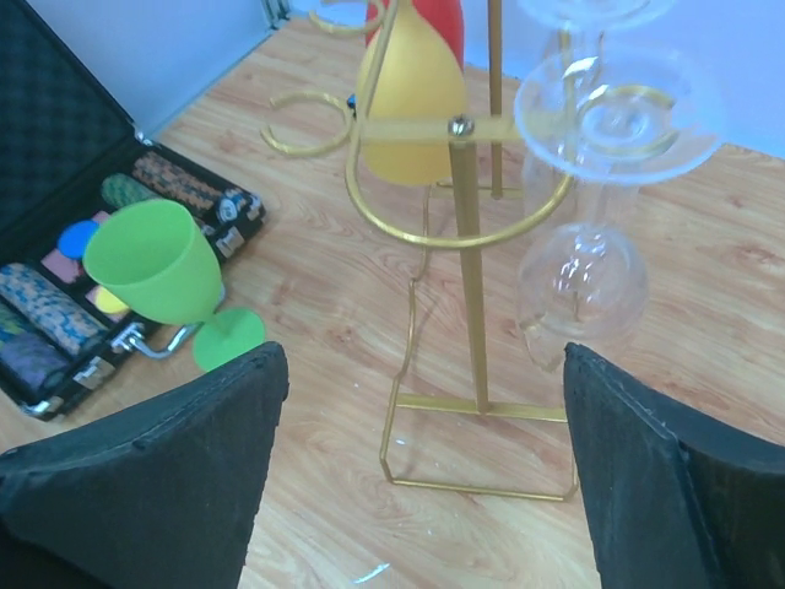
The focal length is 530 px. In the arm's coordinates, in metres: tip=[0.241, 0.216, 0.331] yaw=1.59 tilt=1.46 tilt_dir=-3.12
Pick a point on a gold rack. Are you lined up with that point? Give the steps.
Gold rack: pixel (463, 131)
Where the gripper would land if it went straight down: (465, 535)
Error right in the image ~ 0.015 m
Error up in the image ~ 0.082 m
Image right, in the arm's axes = (cos(yaw), sin(yaw)) = (cos(1.59), sin(1.59)) = (-0.019, 1.000)
Image up, in the arm's axes = (-sin(yaw), cos(yaw)) = (-1.000, -0.019)
Move = error right * image right + error up * image up = 0.015 * (-0.019, 1.000) + 0.082 * (-1.000, -0.019) = (-0.082, 0.013) m
Target = tip + move = (0.241, 0.216) + (-0.082, 0.013) = (0.159, 0.229) m
Length of the move = sqrt((-0.082)**2 + 0.013**2) = 0.083 m
Lined up (within 0.02 m)? 0.083 >= 0.02, so no
